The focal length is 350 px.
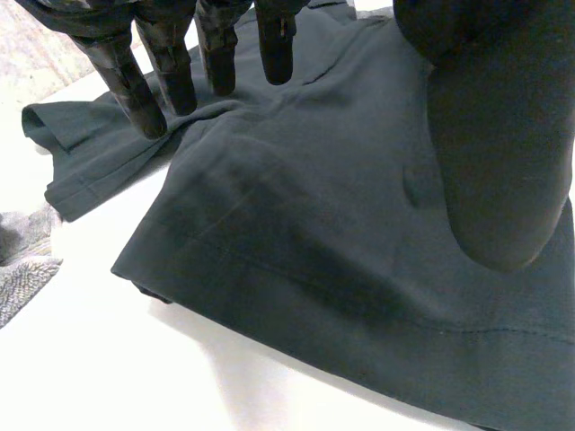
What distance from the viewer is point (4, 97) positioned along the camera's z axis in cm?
58.3

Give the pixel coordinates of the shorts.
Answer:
(314, 234)

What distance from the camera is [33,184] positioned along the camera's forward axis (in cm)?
41.2

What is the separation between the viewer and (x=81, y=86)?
2.008ft

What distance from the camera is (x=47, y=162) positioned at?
44.0 centimetres

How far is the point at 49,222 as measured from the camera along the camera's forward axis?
0.36 metres

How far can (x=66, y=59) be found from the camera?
62.3cm
